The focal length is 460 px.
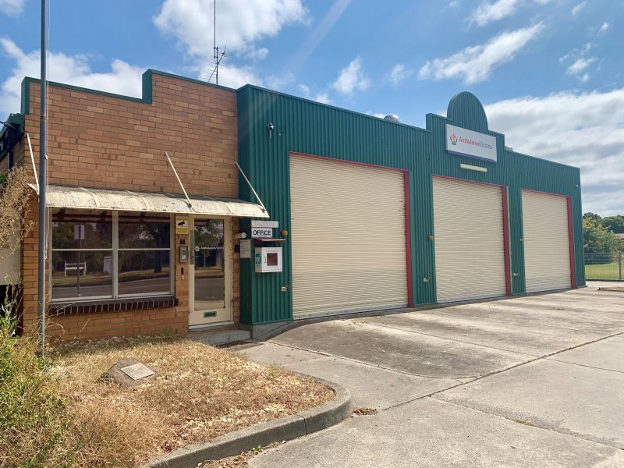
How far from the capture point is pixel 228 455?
4.24 meters

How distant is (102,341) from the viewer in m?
8.44

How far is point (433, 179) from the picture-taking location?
15.6 metres

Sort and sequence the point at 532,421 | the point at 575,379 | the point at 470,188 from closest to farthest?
the point at 532,421
the point at 575,379
the point at 470,188

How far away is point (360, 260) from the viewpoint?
13172 mm

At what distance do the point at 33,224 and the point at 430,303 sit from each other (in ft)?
37.1

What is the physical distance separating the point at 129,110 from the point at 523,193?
54.7ft

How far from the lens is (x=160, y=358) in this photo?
718cm

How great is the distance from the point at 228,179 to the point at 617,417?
8.33 meters

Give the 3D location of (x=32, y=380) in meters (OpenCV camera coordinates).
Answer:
(-2.56, 1.34, 4.23)

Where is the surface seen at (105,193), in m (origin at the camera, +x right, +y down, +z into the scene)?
(-3.66, -0.71, 8.19)

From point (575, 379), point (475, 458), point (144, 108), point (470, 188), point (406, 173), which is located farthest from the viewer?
point (470, 188)

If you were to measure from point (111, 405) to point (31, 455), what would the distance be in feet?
3.75

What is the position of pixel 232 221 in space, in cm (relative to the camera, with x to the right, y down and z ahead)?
(-185, -28, 1070)

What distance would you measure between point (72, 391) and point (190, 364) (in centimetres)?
209

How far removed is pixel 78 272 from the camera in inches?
341

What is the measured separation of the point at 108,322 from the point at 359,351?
15.7 feet

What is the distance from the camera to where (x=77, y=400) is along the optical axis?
15.3 feet

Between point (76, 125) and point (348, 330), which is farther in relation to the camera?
point (348, 330)

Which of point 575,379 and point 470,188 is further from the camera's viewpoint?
point 470,188

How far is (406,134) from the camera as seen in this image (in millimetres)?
14586

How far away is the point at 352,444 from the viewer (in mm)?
4617

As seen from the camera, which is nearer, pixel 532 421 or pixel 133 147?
pixel 532 421
